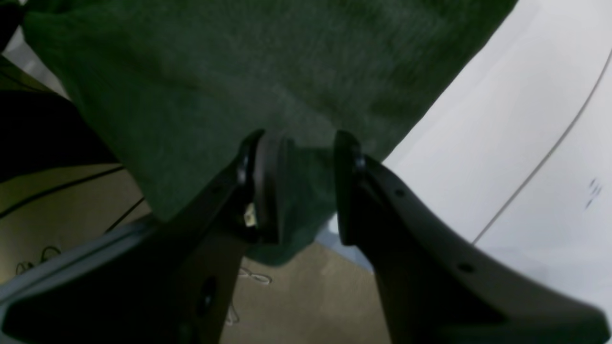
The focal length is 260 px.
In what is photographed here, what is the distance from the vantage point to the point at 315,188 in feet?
0.499

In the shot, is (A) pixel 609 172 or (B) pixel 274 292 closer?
(A) pixel 609 172

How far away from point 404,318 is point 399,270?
0.046 ft

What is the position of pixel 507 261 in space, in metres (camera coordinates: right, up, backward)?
(0.131, -0.058, -0.171)

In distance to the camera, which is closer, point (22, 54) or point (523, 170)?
point (523, 170)

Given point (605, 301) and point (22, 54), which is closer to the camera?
point (605, 301)

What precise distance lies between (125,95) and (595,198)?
11.20 inches

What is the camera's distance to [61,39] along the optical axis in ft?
0.505

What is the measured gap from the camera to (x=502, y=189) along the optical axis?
0.528 feet

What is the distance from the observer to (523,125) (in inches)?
5.90

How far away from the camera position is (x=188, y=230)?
67mm

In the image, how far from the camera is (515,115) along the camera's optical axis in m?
0.150

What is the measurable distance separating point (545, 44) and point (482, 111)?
4.4 cm

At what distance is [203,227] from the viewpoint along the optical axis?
0.068m

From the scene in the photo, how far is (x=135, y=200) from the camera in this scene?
4.097 ft

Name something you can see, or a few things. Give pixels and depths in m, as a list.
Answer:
- t-shirt (214,71): 0.151 m

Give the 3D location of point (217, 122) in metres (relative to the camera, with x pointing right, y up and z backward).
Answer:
(-0.054, 0.030, -0.157)
